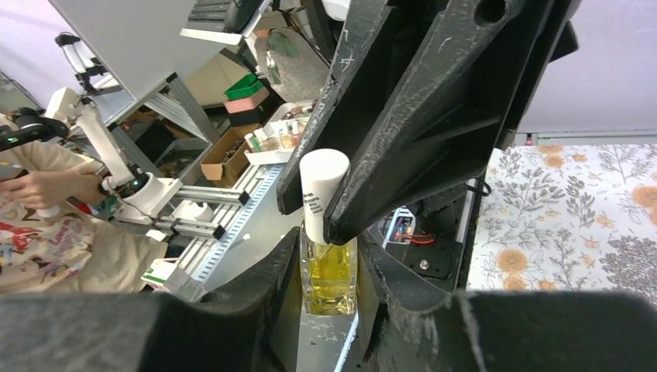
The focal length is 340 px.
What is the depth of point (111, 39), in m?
1.796
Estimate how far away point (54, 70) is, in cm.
246.2
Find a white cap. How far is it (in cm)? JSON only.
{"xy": [325, 162], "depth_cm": 10.3}
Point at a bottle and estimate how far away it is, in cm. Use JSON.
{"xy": [329, 260], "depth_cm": 11.8}
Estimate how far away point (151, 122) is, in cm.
255.2
